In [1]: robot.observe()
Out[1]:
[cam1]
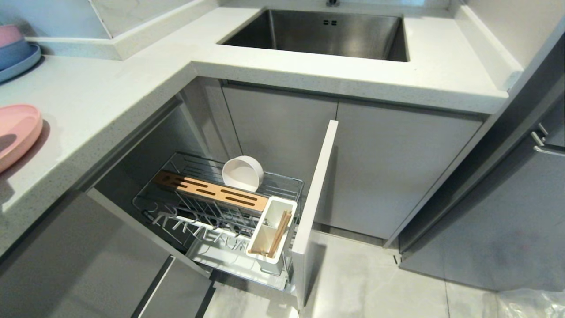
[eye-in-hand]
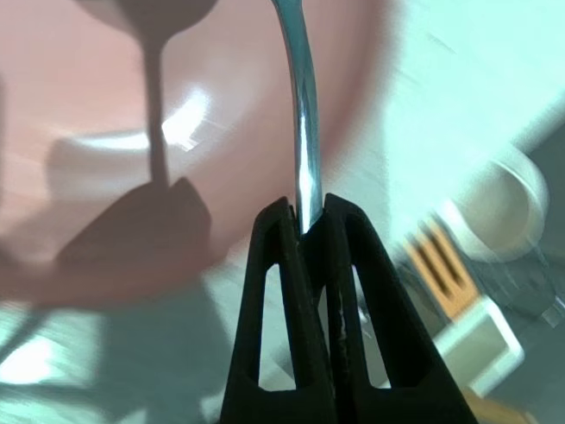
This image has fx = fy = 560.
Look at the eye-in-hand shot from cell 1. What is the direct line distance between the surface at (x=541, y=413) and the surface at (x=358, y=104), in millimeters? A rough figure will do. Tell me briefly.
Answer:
approx 490 mm
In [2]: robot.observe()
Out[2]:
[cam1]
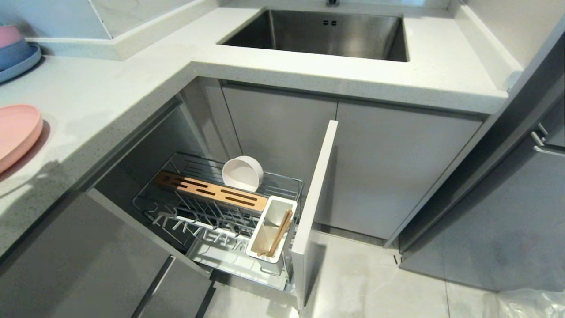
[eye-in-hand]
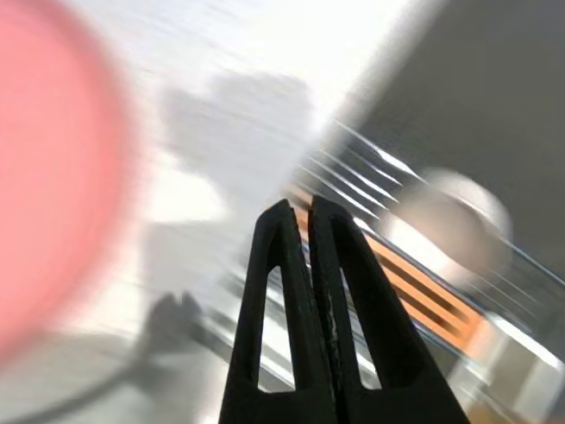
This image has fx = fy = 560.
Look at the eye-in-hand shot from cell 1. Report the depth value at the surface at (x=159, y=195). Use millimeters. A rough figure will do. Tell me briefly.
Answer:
Close to 185 mm.
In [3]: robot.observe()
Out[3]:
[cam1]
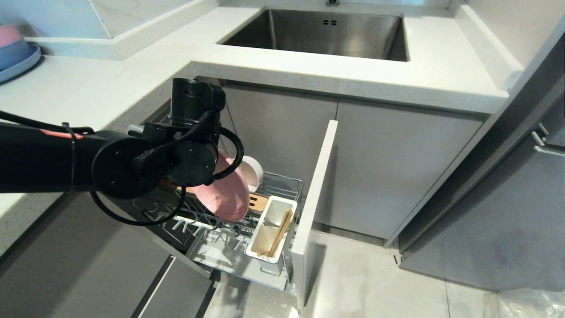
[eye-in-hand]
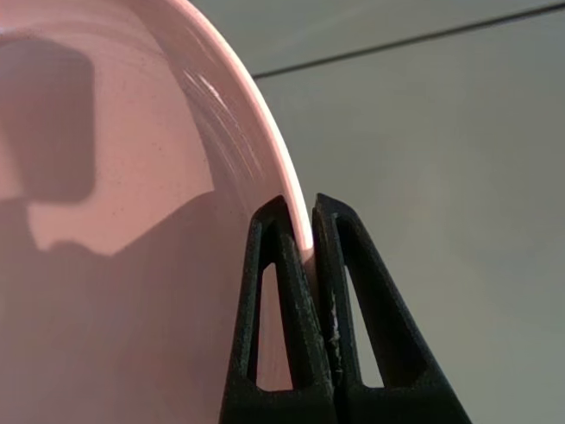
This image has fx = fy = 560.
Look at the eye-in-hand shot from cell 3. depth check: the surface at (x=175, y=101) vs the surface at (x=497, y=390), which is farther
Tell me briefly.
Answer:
The surface at (x=497, y=390), I'd say.
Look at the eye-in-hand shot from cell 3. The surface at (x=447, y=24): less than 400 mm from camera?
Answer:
yes
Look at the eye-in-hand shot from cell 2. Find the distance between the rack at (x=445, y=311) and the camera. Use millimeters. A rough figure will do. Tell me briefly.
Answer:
582 mm.
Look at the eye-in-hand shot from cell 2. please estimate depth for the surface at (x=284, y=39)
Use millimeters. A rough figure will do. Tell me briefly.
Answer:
Looks like 305 mm.
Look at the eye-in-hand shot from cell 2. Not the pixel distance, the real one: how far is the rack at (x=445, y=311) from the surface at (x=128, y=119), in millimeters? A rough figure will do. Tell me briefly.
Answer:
Around 417 mm, point to point.
